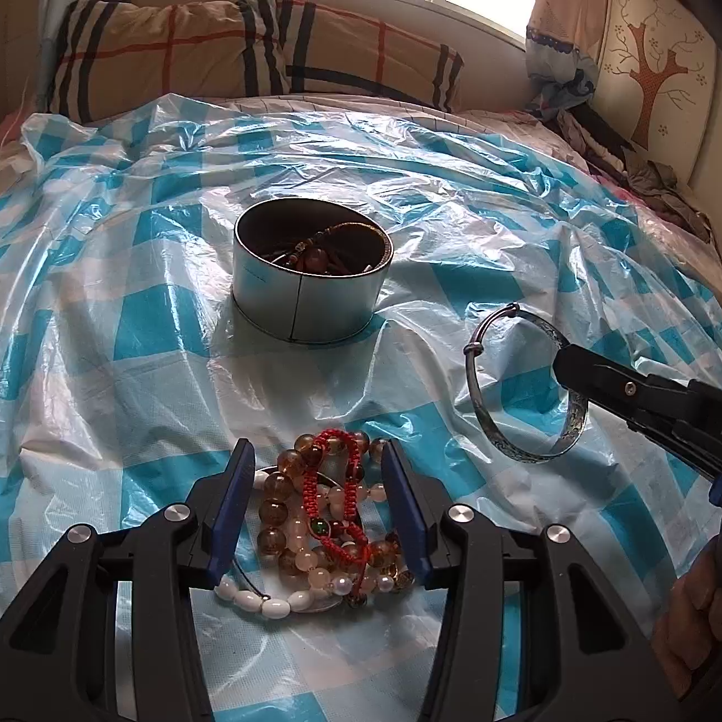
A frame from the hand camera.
**What's the camera depth reading for the round silver tin at pixel [310, 280]? Reply in plain English.**
I'd estimate 170 mm.

**Straight-line distance, the blue-checked plastic sheet at pixel [39, 355] to the round silver tin at pixel [310, 280]? Reply in plain English.**
164 mm or so.

**Across, is the round silver tin at pixel [310, 280] bigger than 55 mm?**
yes

